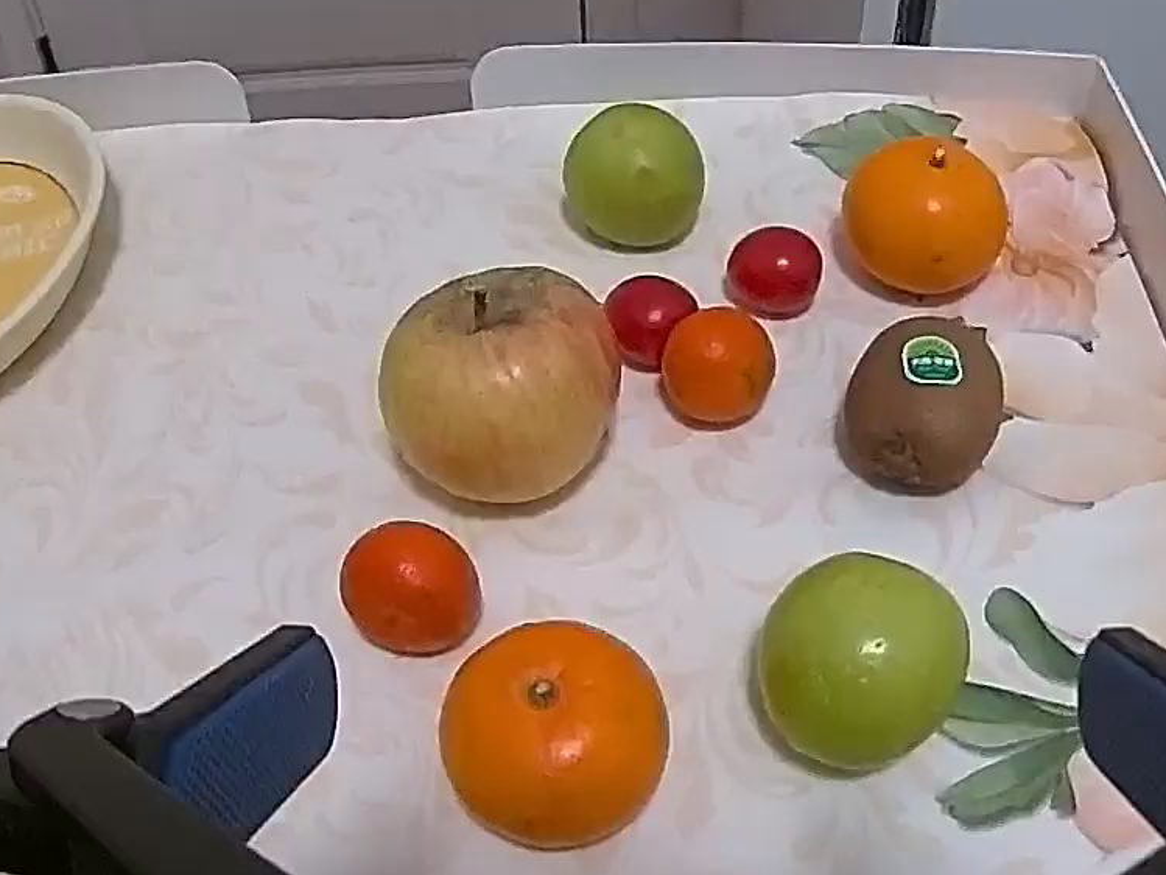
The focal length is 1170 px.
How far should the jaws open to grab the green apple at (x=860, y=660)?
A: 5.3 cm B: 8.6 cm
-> A: 5.3 cm
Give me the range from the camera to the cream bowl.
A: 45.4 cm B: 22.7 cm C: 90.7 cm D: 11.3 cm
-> A: 45.4 cm
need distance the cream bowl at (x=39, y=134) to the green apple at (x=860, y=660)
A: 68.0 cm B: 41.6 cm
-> B: 41.6 cm
